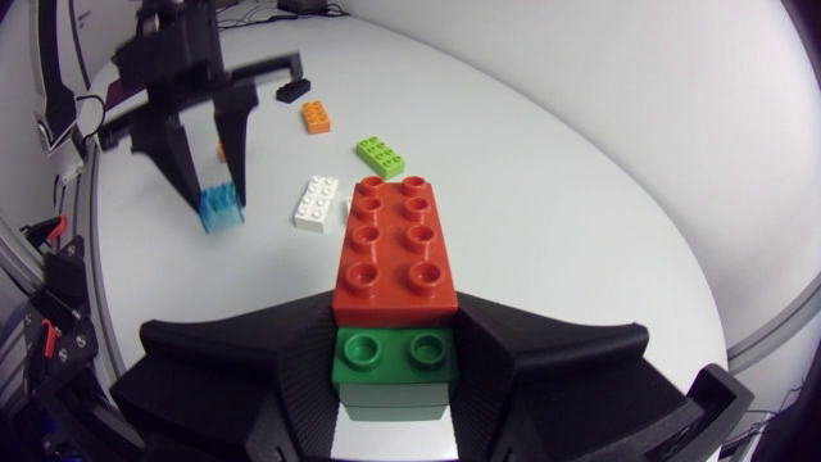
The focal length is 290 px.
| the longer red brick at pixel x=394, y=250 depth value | 8cm |
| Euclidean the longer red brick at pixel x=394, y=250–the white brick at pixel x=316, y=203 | 23cm |
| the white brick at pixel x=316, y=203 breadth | 3cm |
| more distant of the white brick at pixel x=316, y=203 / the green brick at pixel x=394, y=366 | the white brick |
